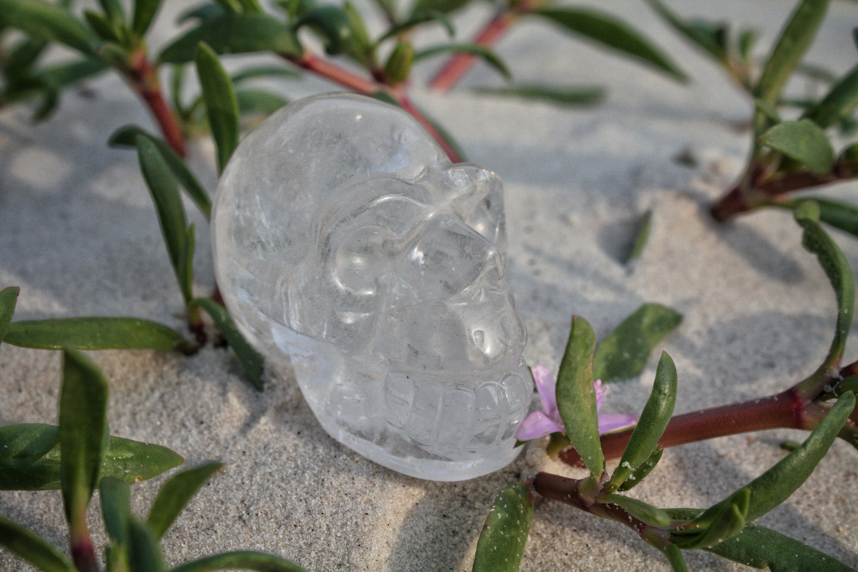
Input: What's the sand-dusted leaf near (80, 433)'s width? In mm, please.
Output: 6
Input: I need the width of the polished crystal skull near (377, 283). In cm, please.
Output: 3.8
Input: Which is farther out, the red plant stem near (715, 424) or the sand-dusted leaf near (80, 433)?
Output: red plant stem
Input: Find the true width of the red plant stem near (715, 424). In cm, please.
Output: 0.4
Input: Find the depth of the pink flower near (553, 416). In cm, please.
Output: 14.7
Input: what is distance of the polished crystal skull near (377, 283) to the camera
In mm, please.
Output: 142
